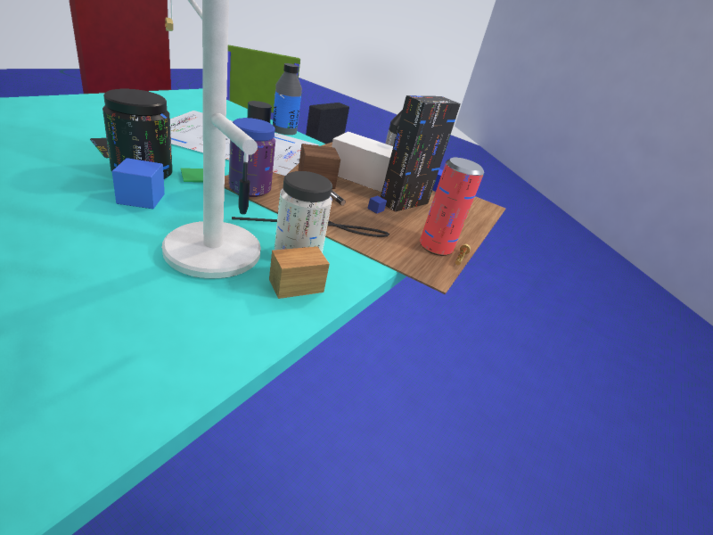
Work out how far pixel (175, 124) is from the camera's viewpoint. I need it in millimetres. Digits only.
837
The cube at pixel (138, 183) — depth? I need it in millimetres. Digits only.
541
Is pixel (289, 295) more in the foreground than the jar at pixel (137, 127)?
Yes.
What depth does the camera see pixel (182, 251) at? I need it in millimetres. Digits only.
475
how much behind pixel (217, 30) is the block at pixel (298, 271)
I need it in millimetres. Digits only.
84
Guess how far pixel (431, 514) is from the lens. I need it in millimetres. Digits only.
1244
